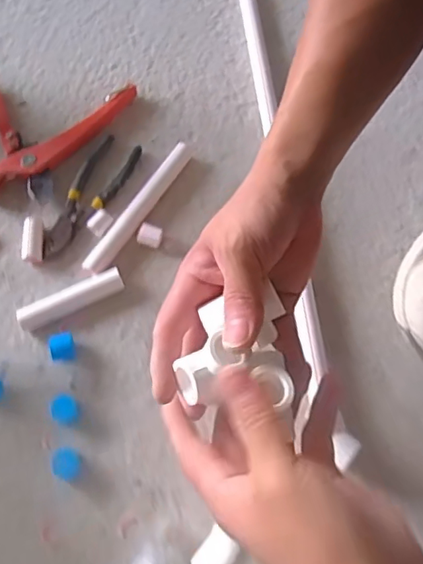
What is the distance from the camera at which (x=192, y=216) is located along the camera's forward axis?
1.833ft

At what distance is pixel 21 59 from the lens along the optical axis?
2.054 feet

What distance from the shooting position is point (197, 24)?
0.662 meters

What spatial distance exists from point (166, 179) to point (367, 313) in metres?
0.244

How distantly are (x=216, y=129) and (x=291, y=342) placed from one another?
0.315m

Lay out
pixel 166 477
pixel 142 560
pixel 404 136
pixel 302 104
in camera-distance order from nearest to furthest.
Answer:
pixel 302 104, pixel 142 560, pixel 166 477, pixel 404 136

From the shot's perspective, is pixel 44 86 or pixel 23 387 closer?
pixel 23 387

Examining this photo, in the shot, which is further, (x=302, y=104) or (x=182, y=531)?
(x=182, y=531)

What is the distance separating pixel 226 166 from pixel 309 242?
0.766 ft

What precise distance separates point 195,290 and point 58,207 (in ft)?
0.818

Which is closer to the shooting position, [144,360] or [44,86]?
[144,360]

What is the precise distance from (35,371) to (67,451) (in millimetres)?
75

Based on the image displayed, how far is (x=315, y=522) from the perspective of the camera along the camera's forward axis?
275 mm

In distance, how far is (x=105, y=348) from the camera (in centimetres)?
51.2

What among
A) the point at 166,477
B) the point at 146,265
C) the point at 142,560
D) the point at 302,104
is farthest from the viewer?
the point at 146,265

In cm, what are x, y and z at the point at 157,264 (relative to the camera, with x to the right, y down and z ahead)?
(-5.6, -2.1, 54.2)

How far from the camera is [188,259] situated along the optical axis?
373 millimetres

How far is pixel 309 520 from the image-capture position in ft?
0.901

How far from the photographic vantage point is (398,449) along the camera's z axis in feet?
1.584

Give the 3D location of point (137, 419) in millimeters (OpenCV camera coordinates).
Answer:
(-67, 117, 484)

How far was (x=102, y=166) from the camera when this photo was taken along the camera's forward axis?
23.08 inches

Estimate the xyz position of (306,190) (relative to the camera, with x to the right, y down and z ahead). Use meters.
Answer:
(0.066, -0.066, 0.372)

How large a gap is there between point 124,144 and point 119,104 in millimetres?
49
